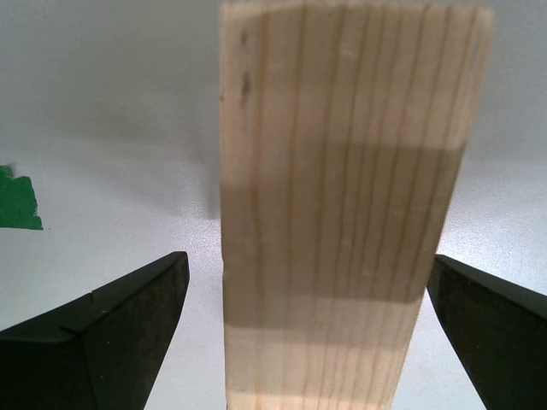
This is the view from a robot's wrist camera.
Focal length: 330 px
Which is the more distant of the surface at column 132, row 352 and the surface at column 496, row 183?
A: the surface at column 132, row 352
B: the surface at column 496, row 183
B
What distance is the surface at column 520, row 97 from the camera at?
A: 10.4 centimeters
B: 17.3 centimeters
A
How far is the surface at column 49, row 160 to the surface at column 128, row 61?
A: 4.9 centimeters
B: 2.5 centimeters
A
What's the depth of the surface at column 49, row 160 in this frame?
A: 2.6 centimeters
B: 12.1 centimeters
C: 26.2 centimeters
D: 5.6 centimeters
B
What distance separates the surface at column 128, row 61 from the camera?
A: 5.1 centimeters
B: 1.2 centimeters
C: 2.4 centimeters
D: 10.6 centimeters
D
